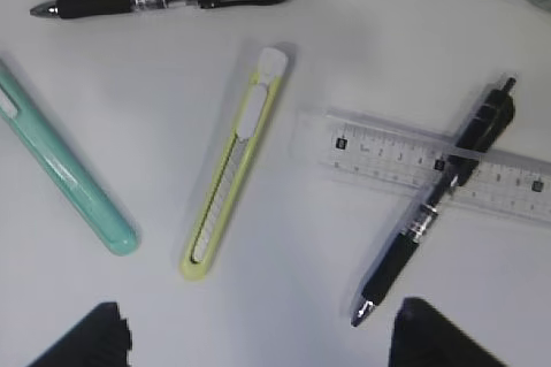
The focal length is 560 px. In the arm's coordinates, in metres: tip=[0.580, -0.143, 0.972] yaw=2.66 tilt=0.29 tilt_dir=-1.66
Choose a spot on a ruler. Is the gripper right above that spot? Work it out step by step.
Ruler: at (379, 153)
Going straight down, the gripper lands at: (287, 191)
Offset right in the image ≈ 0.045 m
Offset up in the image ≈ 0.021 m
Image right, in the arm's axes = (cos(yaw), sin(yaw)) = (cos(2.66), sin(2.66)) = (-0.886, 0.463)
Image up, in the arm's axes = (-sin(yaw), cos(yaw)) = (-0.463, -0.886)
Move = offset right · image right + offset up · image up = 0.045 · (-0.886, 0.463) + 0.021 · (-0.463, -0.886) = (-0.050, 0.002) m
New position = tip + move = (0.580, -0.143) + (-0.050, 0.002) = (0.530, -0.141) m
Length of the move = √((-0.050)² + 0.002²) = 0.050 m
Lined up (within 0.02 m)? 0.050 ≥ 0.02, so no
